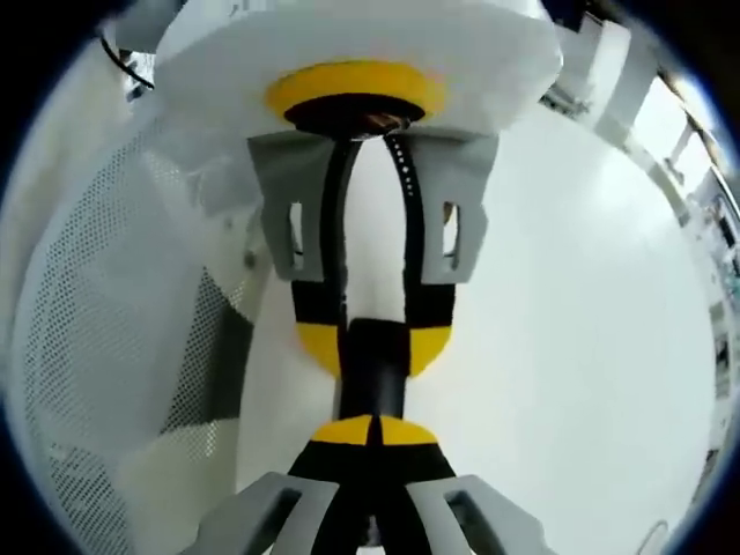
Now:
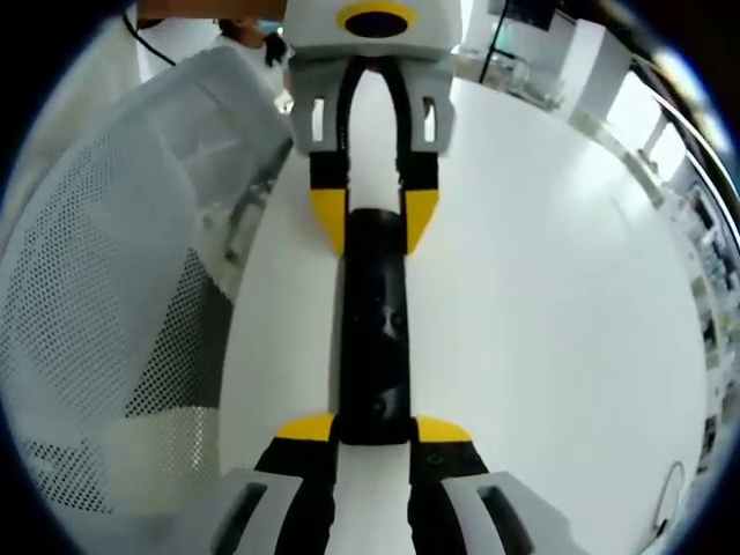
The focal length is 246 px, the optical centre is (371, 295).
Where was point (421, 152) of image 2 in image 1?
[435, 284]
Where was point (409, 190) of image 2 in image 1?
[415, 328]
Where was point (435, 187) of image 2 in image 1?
[448, 324]
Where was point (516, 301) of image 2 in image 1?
[520, 411]
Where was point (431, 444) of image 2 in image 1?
on the gripper
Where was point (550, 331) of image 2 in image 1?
[549, 436]
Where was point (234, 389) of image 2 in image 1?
[245, 476]
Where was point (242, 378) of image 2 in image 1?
[251, 469]
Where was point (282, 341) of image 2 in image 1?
[285, 446]
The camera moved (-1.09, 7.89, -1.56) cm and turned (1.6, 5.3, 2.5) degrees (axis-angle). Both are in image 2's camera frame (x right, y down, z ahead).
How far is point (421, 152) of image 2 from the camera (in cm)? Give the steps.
Match in image 1: (435, 284)
Lens distortion: too large to triangulate
Depth by eye ~ 12.0 cm
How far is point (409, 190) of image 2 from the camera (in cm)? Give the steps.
Match in image 1: (415, 328)
Lens distortion: too large to triangulate
Depth by eye ~ 13.3 cm
